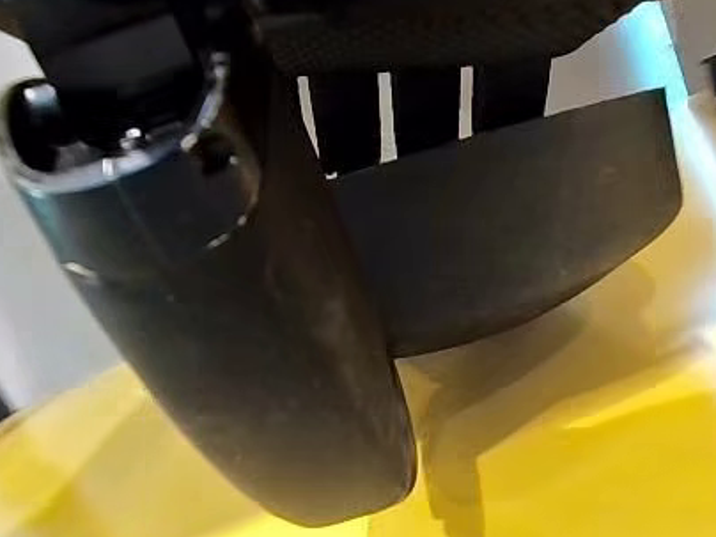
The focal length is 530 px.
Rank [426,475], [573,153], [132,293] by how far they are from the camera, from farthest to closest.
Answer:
[426,475]
[573,153]
[132,293]

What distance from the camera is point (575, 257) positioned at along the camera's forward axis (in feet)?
0.271

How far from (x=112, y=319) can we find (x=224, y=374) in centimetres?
1.4

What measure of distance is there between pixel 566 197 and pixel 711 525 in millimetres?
50

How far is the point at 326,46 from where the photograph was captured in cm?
6.3

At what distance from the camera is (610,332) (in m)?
0.131

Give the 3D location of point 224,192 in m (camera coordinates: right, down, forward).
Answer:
(-0.014, -0.008, 0.055)

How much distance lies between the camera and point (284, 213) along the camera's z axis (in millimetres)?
60

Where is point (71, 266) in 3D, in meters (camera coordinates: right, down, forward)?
(-0.030, 0.000, 0.057)

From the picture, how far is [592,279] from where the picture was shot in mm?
85

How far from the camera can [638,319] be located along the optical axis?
0.427ft

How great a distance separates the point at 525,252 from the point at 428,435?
0.064m

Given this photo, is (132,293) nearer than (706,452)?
Yes

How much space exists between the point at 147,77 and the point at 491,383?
108 millimetres

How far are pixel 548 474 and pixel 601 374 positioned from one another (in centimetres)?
3.1

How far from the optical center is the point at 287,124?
62 millimetres

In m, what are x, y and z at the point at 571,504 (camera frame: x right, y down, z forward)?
(0.035, 0.039, 0.089)

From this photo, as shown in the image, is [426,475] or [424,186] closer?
[424,186]

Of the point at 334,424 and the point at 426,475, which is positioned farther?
the point at 426,475

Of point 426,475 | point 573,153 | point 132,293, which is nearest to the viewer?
point 132,293

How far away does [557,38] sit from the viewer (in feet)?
0.214

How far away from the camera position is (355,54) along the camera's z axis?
0.065m

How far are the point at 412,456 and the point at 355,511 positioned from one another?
0.040 feet
